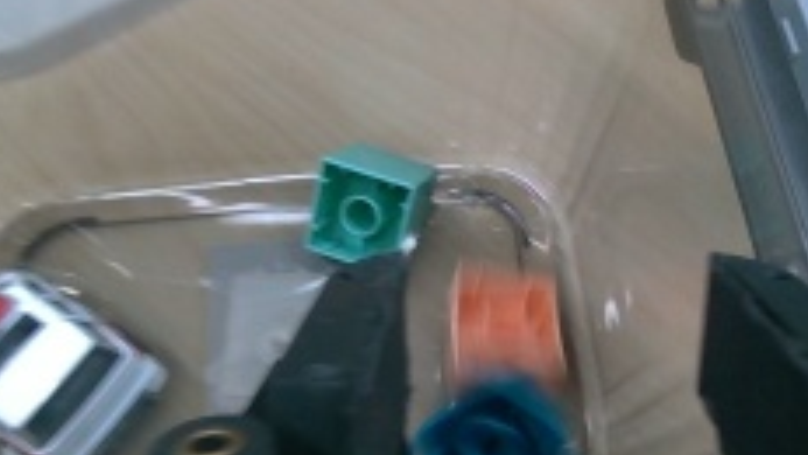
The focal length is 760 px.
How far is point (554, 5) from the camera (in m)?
0.32
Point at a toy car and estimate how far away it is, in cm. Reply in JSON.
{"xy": [36, 369], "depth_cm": 19.6}
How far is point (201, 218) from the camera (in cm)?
26.1
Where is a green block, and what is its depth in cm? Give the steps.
Pixel: (372, 197)
Edges: (315, 196), (425, 218)
Span in the image = sqrt((425 - 315)^2 + (218 - 196)^2) = 112 px
Real span: about 3.6 cm
Depth = focal length * real span / span in the image = 760 * 3.6 / 112 = 24.4 cm
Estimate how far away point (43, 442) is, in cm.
19.9
